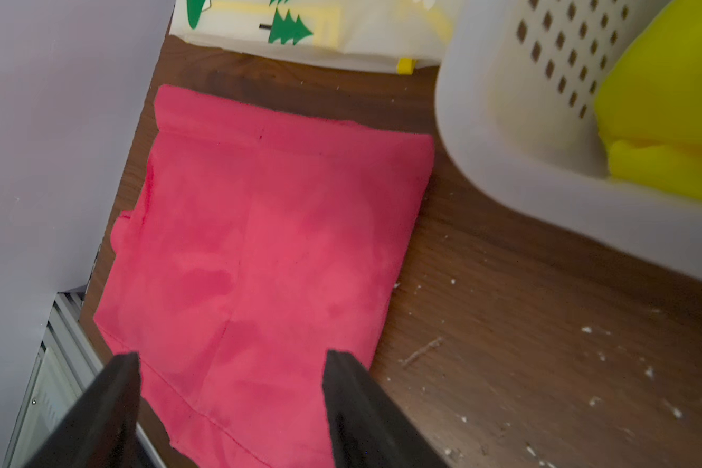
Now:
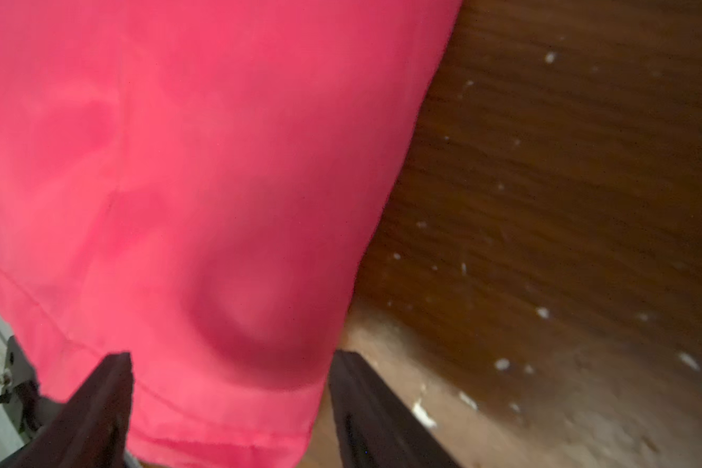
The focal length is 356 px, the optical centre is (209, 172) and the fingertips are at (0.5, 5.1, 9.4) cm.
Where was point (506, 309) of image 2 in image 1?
[441, 411]
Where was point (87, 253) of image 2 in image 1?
[209, 356]
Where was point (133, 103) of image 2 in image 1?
[244, 276]
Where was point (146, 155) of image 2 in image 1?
[253, 306]
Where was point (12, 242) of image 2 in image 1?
[154, 344]
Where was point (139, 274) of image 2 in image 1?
[241, 373]
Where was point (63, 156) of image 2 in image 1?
[203, 298]
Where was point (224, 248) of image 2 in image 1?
[293, 363]
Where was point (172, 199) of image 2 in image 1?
[262, 330]
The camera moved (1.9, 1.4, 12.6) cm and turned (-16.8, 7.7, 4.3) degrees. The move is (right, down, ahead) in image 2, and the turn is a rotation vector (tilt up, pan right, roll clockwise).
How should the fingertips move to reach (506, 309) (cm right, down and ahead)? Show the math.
In image 1: (441, 411)
Lens distortion: small
Corrected for the turn = (441, 411) rotated by (16.8, -7.7, -4.3) degrees = (365, 258)
Disparity in x = 365 - 506 = -141 px
Pixels from centre = 365 - 209 = 156 px
Depth = (focal length × move right - pixels from centre × move ahead) / disparity = (356 × 1.9 - 156 × 12.6) / (-141) = (676.4 - 1965.6) / (-141) = -1289.2 / (-141) = 9.1 cm
Right of the camera ≈ 7.7 cm
Down from the camera ≈ 3.3 cm
From the fingertips = (right, down, depth) - fingertips = (7.7, 3.3, 9.1) - (0.5, 5.1, 9.4) = (7.2, -1.8, -0.3) cm
Is that point where the fingertips would close? no
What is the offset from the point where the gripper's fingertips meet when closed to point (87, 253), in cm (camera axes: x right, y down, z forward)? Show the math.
In image 1: (209, 356)
Lens distortion: small
Corrected for the turn = (209, 356) rotated by (16.8, -7.7, -4.3) degrees = (172, 240)
Disparity in x = 172 - 87 = 85 px
Pixels from centre = 172 - 209 = -37 px
Depth = (focal length × move right - pixels from centre × move ahead) / disparity = (356 × 1.9 - (-37) × 12.6) / 85 = (676.4 - (-466.2)) / 85 = 1142.6 / 85 = 13.4 cm
Right of the camera = (x - centre x) × depth / focal length = (87 - 209) × 13.4 / 356 = -4.6 cm
Down from the camera = (y - centre y) × depth / focal length = (253 - 172) × 13.4 / 356 = 3.0 cm
From the fingertips = (right, down, depth) - fingertips = (-4.6, 3.0, 13.4) - (0.5, 5.1, 9.4) = (-5.1, -2.1, 4.0) cm
Is that point where the fingertips would close? no
